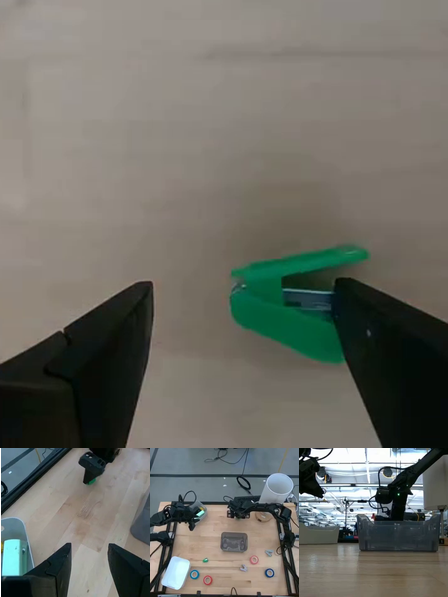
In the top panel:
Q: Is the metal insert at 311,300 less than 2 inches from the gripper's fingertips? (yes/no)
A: yes
